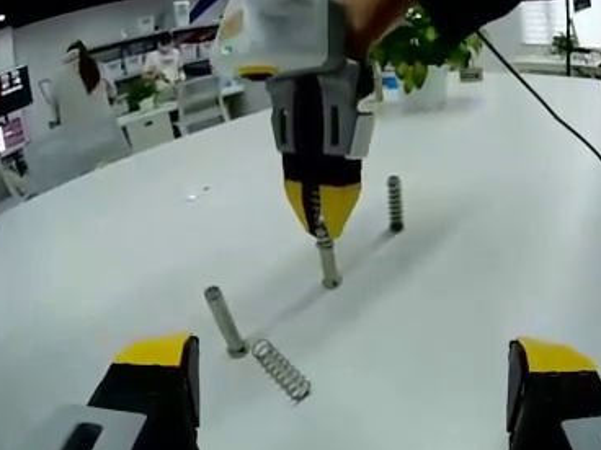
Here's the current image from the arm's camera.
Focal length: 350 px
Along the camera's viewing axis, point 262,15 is 161 mm out.
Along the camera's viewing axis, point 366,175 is 510 mm out.
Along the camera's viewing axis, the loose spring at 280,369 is 223 mm out.
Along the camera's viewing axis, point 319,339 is 241 mm out.
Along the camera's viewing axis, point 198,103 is 2946 mm out.
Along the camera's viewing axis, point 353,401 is 189 mm out.
